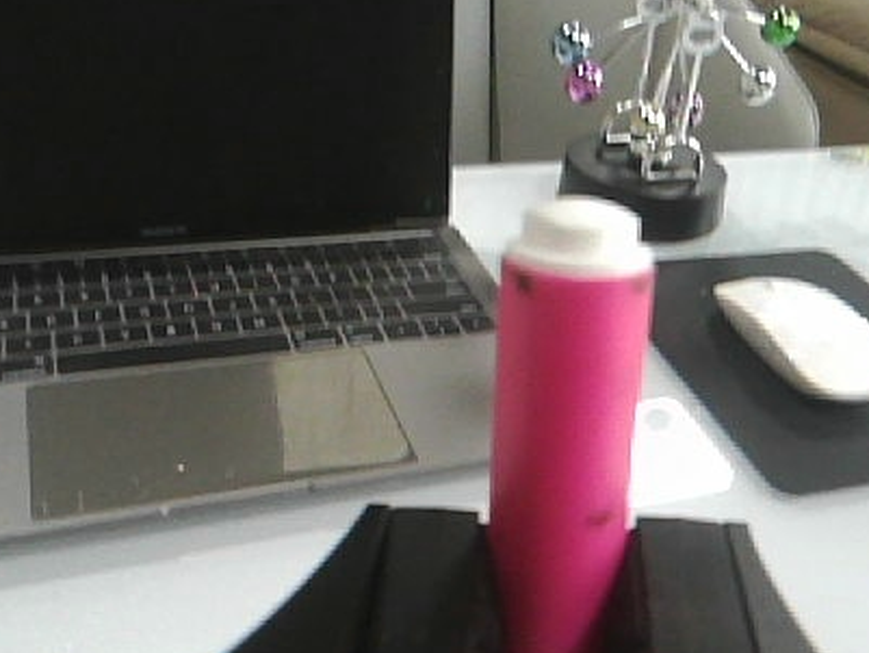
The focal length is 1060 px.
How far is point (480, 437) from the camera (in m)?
0.440
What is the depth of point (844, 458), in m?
0.474
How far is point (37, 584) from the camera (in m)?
0.355
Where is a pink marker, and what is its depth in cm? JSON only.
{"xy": [577, 274], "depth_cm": 9.3}
